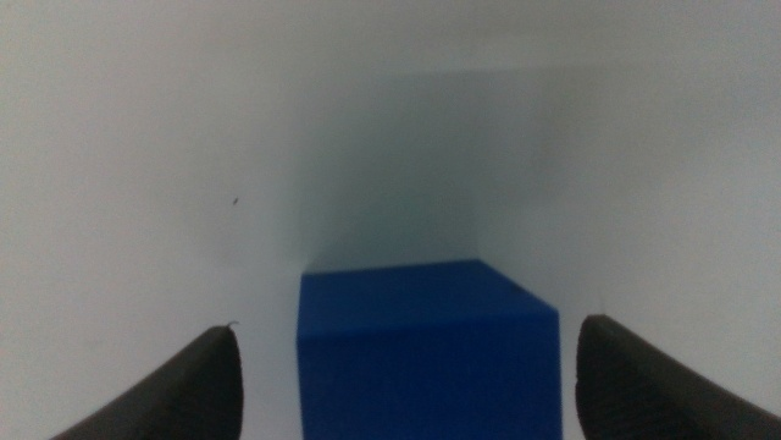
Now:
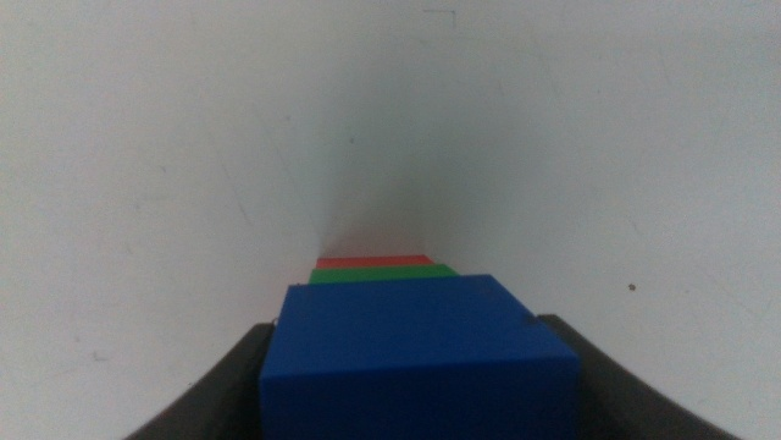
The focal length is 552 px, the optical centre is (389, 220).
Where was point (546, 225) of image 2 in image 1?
out of view
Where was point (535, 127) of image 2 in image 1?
out of view
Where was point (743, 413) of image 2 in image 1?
out of view
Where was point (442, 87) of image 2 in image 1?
out of view
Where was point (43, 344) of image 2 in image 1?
out of view
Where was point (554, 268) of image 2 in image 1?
out of view
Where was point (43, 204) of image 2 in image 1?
out of view
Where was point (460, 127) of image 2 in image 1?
out of view
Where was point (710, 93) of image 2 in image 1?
out of view
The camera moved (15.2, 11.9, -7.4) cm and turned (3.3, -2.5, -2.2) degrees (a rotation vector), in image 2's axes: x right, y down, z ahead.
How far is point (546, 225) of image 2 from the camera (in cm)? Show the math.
Match in image 1: out of view, so can't triangulate
Depth by eye ≈ 26.2 cm
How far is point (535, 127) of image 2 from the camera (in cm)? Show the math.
Match in image 1: out of view, so can't triangulate
Depth by eye ≈ 25.9 cm
